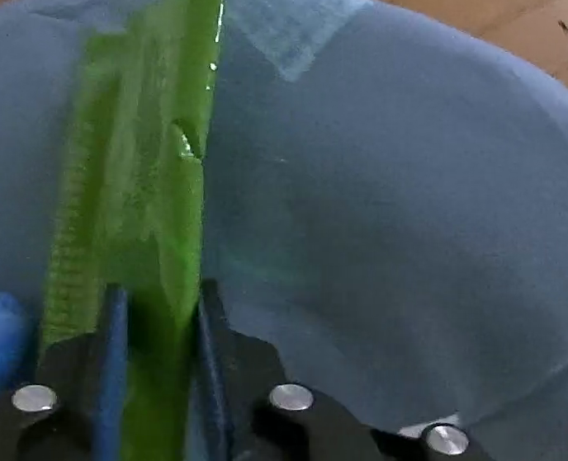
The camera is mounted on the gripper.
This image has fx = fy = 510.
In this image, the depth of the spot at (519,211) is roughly 13cm.
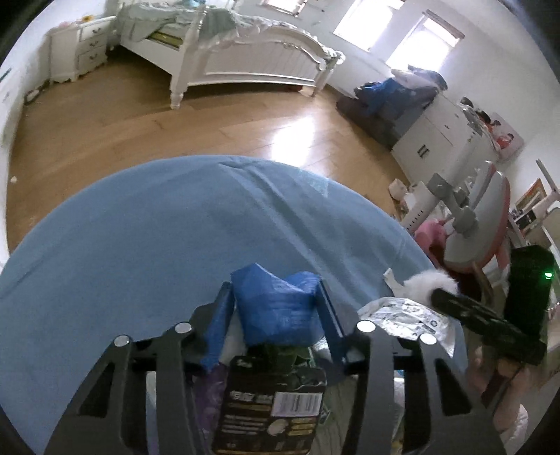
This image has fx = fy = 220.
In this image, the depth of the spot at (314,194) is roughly 20cm.
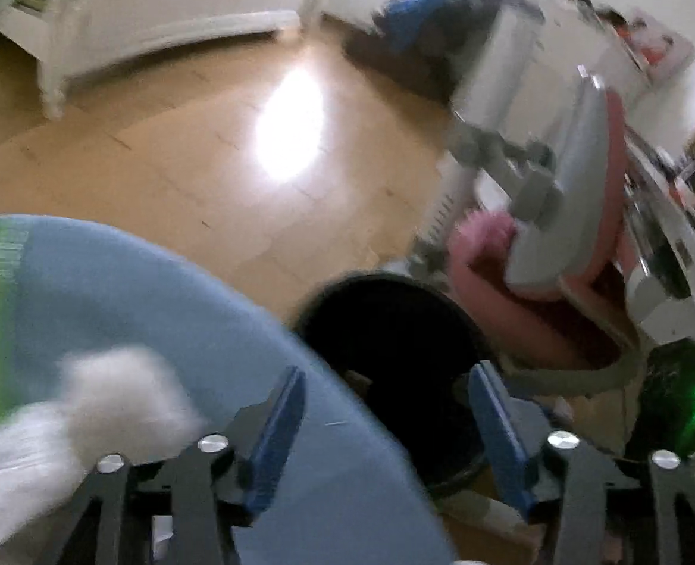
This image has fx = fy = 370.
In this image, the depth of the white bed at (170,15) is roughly 116cm.
